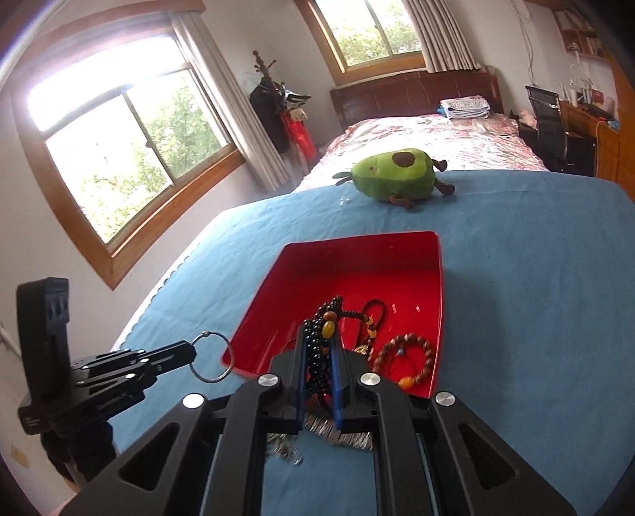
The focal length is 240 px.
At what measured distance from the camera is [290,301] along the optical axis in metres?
0.408

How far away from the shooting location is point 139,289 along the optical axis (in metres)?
1.182

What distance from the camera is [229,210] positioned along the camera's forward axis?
92.8cm

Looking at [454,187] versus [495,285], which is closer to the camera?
[495,285]

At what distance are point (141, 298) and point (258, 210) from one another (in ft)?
3.377

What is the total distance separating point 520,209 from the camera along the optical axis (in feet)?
1.087

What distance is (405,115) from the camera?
2.035 metres

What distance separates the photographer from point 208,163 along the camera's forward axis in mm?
1665

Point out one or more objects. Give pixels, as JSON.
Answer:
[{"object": "silver ring", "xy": [210, 356]}, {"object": "metal watch band", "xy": [355, 439]}]

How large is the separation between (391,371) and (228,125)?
2.086 m

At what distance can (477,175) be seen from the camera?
17.95 inches

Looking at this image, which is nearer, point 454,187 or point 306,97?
point 454,187

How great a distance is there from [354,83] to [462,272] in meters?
2.616

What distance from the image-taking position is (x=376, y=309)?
0.332 m

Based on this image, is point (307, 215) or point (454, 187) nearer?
point (454, 187)

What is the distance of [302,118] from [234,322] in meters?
2.301

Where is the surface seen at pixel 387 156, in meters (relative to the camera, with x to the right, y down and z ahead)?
(0.147, -0.239, 0.454)

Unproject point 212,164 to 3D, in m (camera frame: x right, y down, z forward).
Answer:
(-0.841, -0.860, 1.697)
